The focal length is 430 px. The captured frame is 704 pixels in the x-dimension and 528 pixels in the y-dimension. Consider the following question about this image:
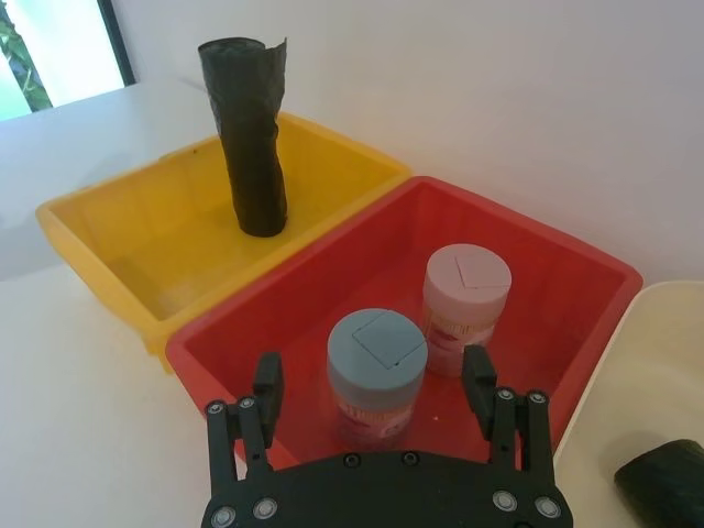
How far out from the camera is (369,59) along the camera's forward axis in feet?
1.277

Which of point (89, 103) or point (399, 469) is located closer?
point (399, 469)

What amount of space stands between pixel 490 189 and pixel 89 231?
0.338 meters

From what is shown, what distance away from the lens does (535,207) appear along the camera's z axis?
35.2cm

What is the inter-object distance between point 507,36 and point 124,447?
36.8 cm

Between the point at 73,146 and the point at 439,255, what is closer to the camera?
the point at 439,255

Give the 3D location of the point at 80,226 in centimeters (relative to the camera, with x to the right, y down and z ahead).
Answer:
(-22.1, -3.1, 34.7)

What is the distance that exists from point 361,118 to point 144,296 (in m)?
0.261

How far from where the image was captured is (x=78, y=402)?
284mm

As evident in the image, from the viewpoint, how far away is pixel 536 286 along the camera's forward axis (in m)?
0.323

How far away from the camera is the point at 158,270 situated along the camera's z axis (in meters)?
0.374

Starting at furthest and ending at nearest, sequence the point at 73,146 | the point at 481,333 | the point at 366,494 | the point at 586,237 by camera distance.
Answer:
1. the point at 73,146
2. the point at 586,237
3. the point at 481,333
4. the point at 366,494

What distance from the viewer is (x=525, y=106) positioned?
0.316m

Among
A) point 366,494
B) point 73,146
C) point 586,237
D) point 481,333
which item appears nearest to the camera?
point 366,494

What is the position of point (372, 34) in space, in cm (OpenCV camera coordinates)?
(1.6, -19.9, 37.2)

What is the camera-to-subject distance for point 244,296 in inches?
10.23

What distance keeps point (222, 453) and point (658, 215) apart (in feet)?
1.018

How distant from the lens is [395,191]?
0.341m

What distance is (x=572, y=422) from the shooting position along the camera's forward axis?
7.40 inches

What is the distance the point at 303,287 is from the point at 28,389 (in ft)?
0.652

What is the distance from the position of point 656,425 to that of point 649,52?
0.724 ft

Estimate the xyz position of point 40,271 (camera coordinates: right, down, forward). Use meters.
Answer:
(-0.271, 0.006, 0.370)

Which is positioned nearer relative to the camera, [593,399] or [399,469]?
[399,469]
